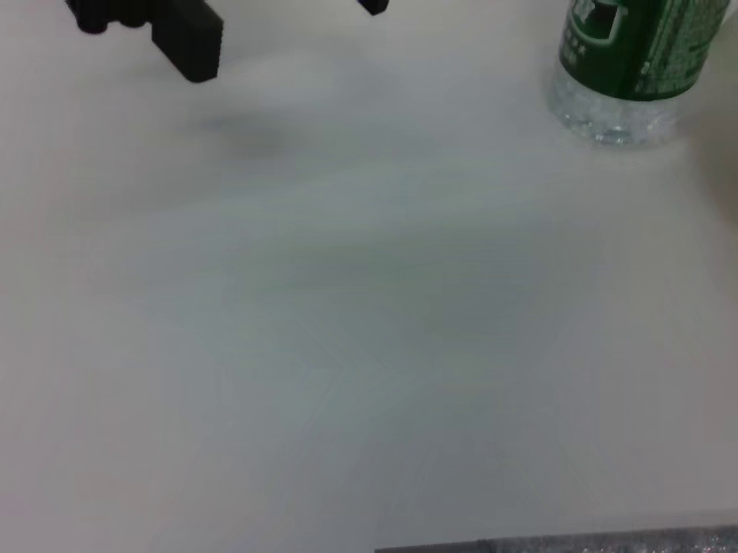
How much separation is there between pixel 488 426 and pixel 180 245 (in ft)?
0.455

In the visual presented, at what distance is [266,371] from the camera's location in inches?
9.58

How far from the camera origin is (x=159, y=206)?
291 millimetres

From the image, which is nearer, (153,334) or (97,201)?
(153,334)

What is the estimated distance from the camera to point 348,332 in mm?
253

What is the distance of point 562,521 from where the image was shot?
21.2cm

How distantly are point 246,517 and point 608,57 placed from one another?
21.6 cm

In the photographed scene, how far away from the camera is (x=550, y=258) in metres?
0.273

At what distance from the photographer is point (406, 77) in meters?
0.341

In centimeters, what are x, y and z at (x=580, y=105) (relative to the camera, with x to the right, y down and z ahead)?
(8.7, -7.4, 30.1)

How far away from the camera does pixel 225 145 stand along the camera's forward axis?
31.3 cm

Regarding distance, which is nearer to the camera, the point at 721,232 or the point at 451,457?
the point at 451,457

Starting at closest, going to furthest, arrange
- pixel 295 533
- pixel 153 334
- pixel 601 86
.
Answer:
1. pixel 295 533
2. pixel 153 334
3. pixel 601 86

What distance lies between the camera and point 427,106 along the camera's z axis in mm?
328

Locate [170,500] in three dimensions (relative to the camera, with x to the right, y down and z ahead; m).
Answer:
(-0.063, 0.068, 0.216)

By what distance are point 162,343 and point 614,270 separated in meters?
0.171

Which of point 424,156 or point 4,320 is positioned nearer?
point 4,320

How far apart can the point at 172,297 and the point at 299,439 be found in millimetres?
77

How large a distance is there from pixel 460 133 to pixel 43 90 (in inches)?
7.85

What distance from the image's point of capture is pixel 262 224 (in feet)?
0.934

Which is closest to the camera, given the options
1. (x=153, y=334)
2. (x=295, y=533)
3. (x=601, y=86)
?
(x=295, y=533)

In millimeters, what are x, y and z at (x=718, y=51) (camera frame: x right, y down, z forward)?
(171, -113, 351)

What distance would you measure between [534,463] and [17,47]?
1.051ft
